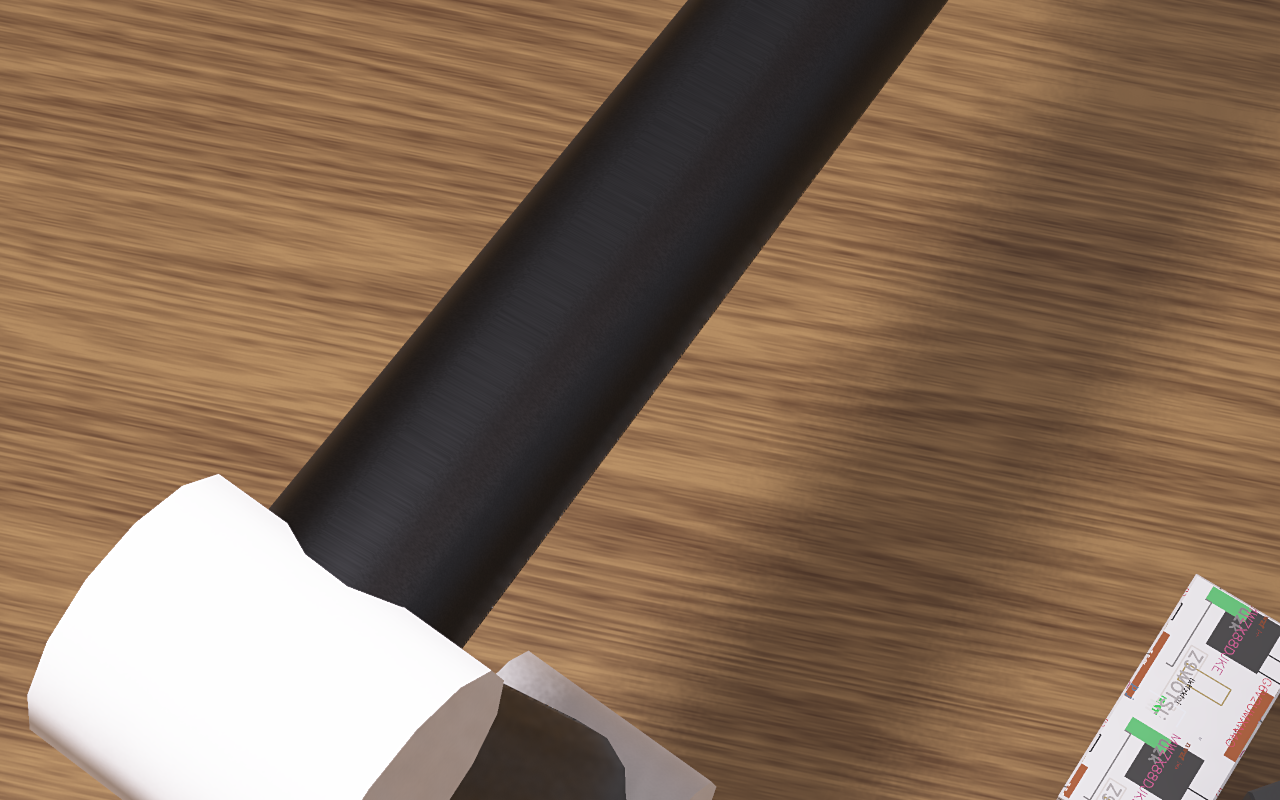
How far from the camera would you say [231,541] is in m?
0.587

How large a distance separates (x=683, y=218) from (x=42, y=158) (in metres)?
0.609

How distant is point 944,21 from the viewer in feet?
4.059

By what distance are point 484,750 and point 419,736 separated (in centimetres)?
11.8

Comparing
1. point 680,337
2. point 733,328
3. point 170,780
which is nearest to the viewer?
point 170,780

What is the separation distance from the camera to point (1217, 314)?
1.183 metres

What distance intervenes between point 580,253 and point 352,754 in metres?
0.132

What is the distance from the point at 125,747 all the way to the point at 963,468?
2.029ft

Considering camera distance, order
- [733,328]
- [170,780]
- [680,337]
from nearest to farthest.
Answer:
[170,780], [680,337], [733,328]

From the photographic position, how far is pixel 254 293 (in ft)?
3.882

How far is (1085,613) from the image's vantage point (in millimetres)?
1131

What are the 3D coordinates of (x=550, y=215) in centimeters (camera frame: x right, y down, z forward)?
(-2.0, -4.0, 65.2)

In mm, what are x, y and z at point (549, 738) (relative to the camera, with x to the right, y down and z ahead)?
(-23, 88, 775)

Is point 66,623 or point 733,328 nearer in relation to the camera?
point 66,623

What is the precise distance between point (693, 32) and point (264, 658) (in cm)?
19.4

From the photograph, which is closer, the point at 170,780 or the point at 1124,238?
the point at 170,780

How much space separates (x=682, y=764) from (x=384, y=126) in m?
0.396

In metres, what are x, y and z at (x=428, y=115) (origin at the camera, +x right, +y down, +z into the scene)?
(-0.086, -0.116, 1.217)

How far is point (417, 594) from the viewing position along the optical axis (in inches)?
23.56

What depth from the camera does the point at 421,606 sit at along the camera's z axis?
599 millimetres

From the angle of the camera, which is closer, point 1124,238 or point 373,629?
point 373,629

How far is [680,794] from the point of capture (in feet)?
2.930

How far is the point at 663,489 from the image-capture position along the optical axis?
3.775ft
